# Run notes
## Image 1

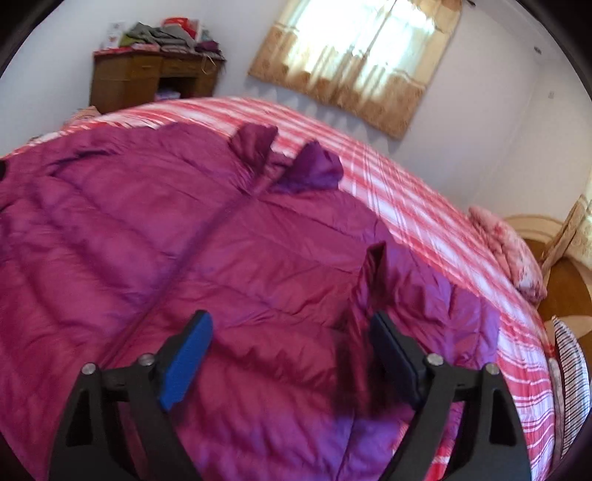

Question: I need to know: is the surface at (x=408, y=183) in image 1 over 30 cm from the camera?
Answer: yes

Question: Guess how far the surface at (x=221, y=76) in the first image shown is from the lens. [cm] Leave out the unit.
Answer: 174.7

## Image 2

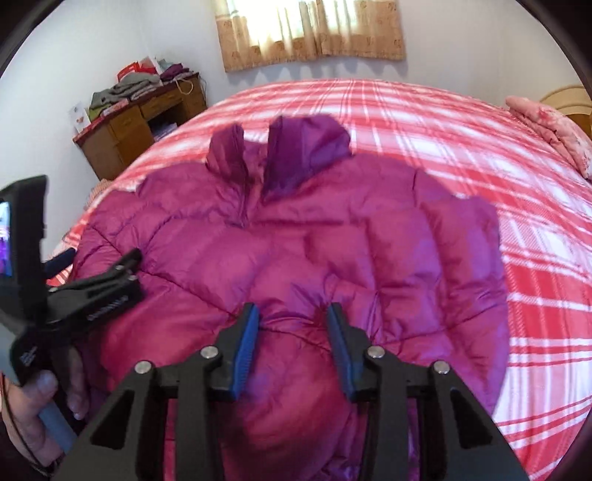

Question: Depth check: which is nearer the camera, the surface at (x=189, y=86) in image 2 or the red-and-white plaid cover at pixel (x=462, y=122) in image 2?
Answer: red-and-white plaid cover at pixel (x=462, y=122) in image 2

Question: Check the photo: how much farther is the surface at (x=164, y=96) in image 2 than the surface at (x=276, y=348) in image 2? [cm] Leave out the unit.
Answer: 126.8

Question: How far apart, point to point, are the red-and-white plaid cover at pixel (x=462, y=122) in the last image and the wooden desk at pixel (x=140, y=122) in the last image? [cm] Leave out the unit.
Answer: 187.2

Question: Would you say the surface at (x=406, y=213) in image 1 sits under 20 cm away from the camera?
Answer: no

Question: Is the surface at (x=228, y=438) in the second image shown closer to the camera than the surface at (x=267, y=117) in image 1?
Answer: yes

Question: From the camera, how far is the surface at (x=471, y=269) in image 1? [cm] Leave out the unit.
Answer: 42.7

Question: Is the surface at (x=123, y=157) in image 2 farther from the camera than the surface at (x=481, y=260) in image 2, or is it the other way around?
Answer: surface at (x=123, y=157) in image 2

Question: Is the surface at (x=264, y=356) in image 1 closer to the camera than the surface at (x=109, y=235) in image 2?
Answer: yes

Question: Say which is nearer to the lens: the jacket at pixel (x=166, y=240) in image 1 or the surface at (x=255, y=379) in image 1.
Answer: surface at (x=255, y=379) in image 1

